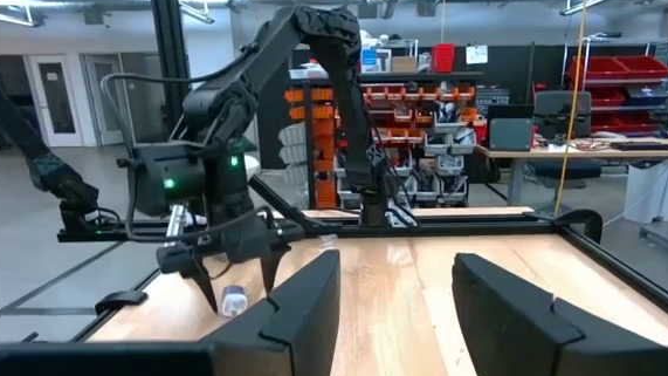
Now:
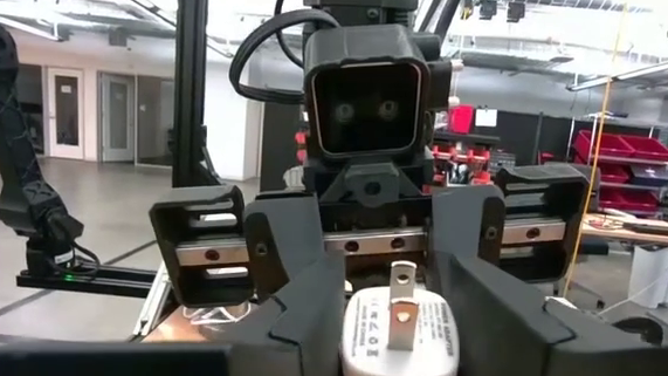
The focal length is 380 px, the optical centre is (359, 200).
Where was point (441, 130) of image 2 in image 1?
[424, 71]
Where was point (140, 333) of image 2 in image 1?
hidden
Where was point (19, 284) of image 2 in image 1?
[60, 239]
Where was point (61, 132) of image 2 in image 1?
[56, 122]
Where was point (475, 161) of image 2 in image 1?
[461, 98]
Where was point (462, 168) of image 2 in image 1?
[449, 106]
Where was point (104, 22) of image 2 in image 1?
[76, 1]
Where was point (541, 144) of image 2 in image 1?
[534, 75]
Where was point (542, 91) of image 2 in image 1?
[535, 20]
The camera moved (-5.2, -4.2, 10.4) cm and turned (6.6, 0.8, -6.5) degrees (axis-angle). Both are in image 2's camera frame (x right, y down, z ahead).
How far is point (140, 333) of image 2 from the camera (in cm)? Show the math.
In image 1: hidden, so can't triangulate
Estimated depth ~ 51.4 cm
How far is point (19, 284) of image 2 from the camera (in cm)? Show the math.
In image 1: (60, 239)
Lens distortion: small
Corrected for the turn = (60, 239) rotated by (-6.6, -0.8, 6.5) degrees = (42, 249)
Parallax in y = 249 - 284 = -35 px
Pixels from centre = 249 - 200 = 49 px
Depth = (focal length * move down - pixels from centre * move ahead) / parallax = (380 * (-4.2) - 49 * 10.4) / (-35) = (-1596 - 509.6) / (-35) = -2105.6 / (-35) = 60.2 cm
